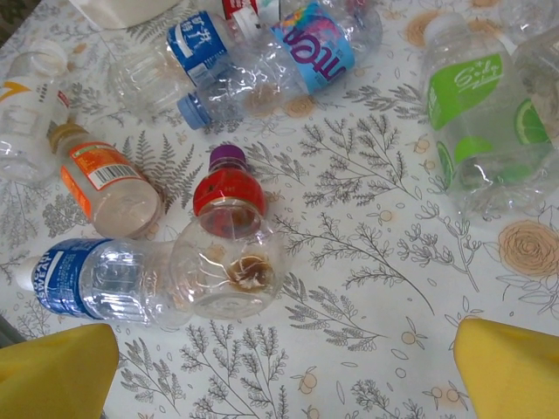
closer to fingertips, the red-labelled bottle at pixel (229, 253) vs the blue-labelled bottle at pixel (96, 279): red-labelled bottle
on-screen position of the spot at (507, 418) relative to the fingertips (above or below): below
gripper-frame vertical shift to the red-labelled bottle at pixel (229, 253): down 4.7 cm
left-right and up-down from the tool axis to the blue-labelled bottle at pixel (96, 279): left 13.4 cm, then down 7.7 cm
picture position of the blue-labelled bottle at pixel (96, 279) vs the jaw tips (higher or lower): higher
